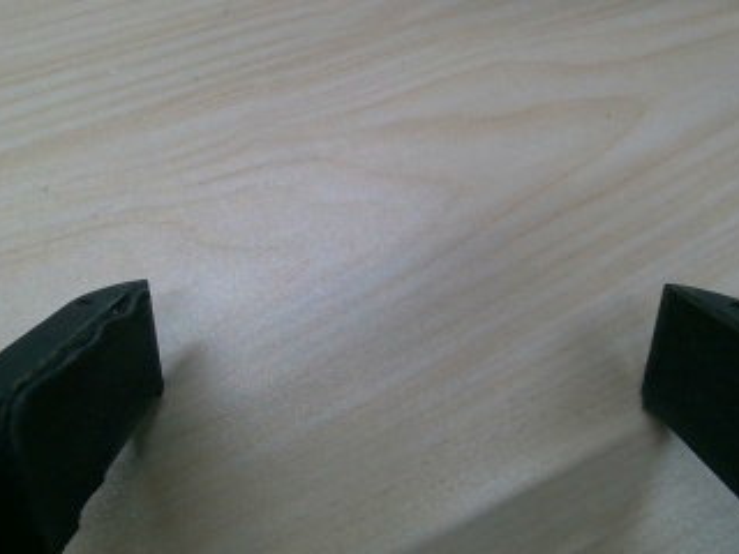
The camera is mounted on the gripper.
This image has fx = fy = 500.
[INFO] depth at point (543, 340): 4.0 in
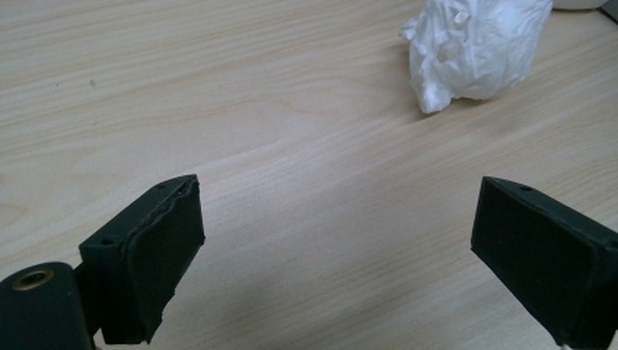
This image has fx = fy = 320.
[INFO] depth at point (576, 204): 5.4 in
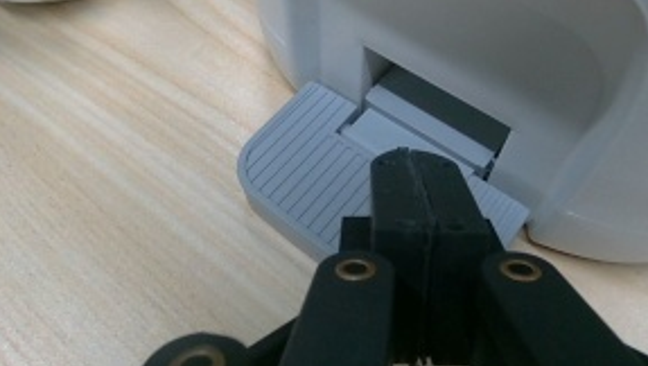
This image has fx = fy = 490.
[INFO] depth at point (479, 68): 3.6 in
